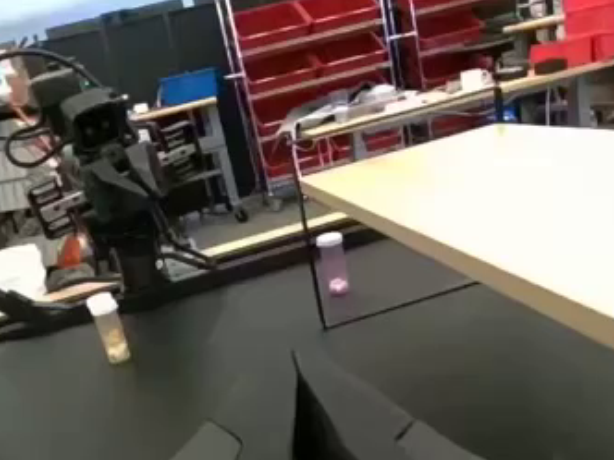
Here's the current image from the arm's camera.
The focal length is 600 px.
the point at (411, 71) compared to the point at (579, 396), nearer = the point at (579, 396)
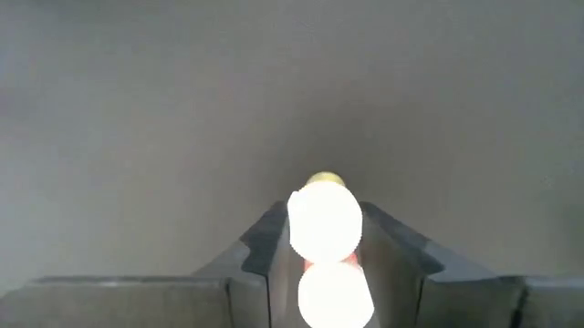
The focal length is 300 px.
the point at (295, 220) compared to the point at (476, 136), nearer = the point at (295, 220)
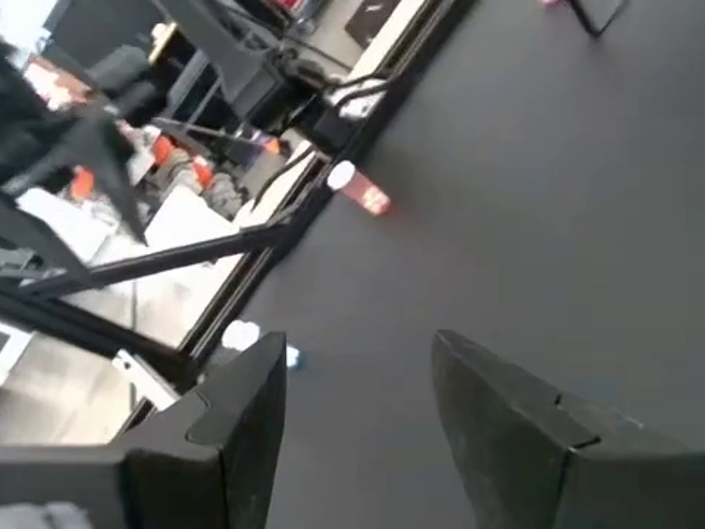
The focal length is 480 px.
the point at (347, 257) compared to the point at (438, 470), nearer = the point at (438, 470)
